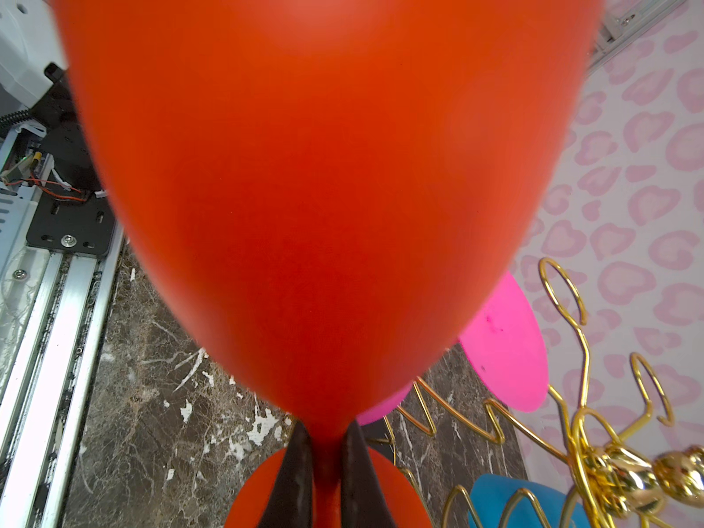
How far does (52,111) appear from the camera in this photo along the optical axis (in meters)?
0.22

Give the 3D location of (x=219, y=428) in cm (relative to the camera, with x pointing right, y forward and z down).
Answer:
(-15.2, 32.3, 17.5)

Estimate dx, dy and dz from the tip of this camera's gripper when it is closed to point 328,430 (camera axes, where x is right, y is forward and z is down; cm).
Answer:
(0.3, -1.9, -1.1)

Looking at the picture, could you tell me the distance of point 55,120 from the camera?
0.23 meters

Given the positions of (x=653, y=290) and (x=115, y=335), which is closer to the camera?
(x=115, y=335)

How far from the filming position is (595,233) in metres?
0.61

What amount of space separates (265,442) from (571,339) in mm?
591

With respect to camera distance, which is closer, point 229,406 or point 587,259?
point 229,406

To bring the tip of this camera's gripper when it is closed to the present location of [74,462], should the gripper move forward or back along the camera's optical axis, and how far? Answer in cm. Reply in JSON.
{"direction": "forward", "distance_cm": 15.0}

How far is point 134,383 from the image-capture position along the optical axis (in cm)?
29.1

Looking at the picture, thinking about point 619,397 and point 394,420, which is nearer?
point 394,420

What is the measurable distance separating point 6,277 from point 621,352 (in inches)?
33.99

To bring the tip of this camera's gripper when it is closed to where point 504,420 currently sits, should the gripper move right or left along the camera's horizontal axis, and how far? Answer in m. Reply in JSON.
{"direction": "right", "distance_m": 0.309}

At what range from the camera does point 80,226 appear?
30.4 cm

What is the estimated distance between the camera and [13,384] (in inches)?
9.36

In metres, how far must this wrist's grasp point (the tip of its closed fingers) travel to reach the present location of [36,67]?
0.31

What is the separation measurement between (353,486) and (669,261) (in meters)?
0.69

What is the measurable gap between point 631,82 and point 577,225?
25.2 centimetres

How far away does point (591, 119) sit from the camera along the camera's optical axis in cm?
64.2

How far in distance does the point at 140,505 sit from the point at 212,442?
2.98 inches

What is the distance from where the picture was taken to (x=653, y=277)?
54.1 cm

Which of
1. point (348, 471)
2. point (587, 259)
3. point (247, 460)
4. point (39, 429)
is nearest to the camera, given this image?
point (348, 471)

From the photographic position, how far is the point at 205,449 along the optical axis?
1.008 feet

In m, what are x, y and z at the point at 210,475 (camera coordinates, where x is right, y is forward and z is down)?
(-0.152, 0.301, 0.212)

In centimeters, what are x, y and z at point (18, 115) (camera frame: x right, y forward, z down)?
(-37.2, 29.2, -15.5)

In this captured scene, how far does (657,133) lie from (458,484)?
64.8cm

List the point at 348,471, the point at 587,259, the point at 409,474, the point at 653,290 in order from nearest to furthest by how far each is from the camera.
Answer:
the point at 348,471 < the point at 409,474 < the point at 653,290 < the point at 587,259
